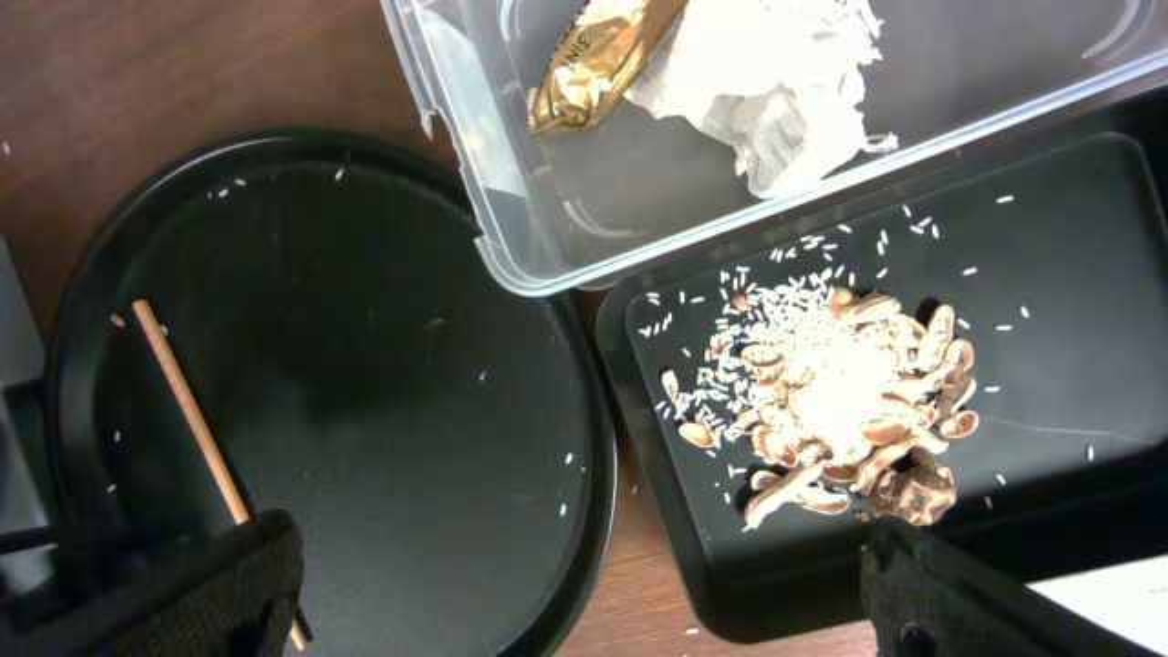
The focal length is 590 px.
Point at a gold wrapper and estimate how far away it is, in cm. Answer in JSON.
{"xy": [617, 28], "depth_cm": 27.9}
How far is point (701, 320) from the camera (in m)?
0.31
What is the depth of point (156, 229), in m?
0.36
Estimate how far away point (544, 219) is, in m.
0.30
